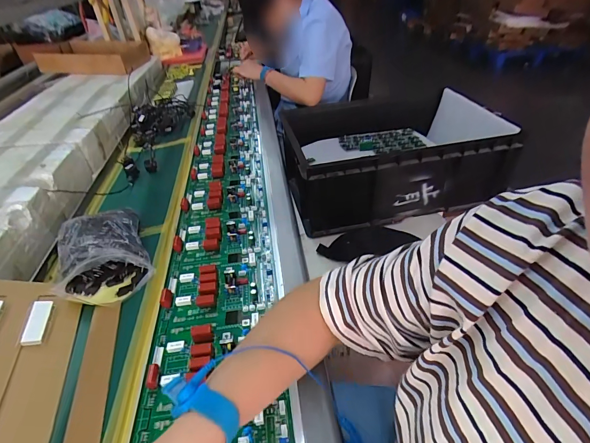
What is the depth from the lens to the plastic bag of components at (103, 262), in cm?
54.1
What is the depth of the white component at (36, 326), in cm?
46.3
